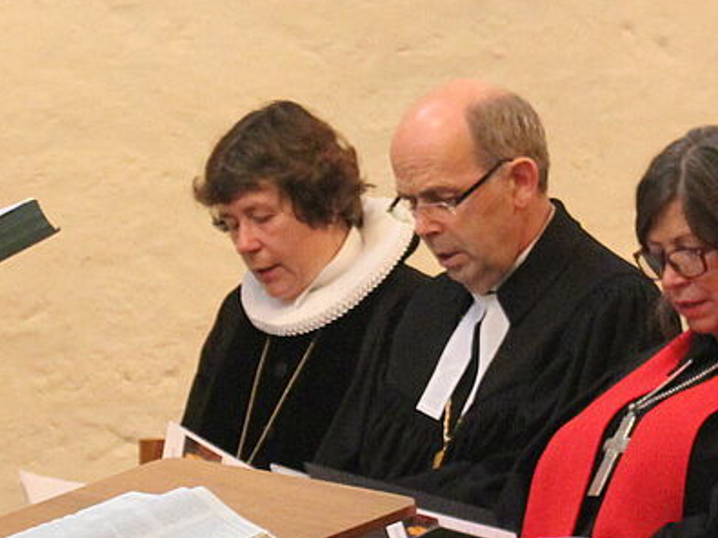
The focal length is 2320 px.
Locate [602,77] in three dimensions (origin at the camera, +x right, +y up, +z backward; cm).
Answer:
(67, 53, -640)

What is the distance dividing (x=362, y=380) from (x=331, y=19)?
1579 millimetres

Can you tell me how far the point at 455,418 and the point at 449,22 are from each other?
6.39 ft

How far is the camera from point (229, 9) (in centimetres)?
612

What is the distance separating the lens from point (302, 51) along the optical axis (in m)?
6.17

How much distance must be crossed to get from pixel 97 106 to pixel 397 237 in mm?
1335

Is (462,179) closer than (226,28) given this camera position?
Yes

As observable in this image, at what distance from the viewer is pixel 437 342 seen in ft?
15.5

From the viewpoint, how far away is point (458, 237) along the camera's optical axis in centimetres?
450

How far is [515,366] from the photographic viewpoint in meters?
4.44

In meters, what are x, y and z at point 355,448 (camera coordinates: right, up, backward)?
(-0.01, -0.37, -4.81)

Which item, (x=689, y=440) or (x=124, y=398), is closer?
(x=689, y=440)

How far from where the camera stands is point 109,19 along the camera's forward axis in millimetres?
6025

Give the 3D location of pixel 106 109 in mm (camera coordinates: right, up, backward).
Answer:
(-659, 415, -6039)

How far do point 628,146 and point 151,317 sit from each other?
4.61ft

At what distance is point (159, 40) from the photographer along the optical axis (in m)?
6.07

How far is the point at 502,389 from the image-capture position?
4429 mm

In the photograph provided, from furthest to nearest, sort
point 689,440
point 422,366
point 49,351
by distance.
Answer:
point 49,351 > point 422,366 > point 689,440

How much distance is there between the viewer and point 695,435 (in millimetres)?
3857

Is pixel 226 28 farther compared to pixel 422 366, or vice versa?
pixel 226 28

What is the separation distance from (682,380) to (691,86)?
102 inches

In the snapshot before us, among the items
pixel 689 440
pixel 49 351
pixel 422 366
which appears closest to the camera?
pixel 689 440

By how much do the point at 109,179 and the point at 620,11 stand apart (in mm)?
1493
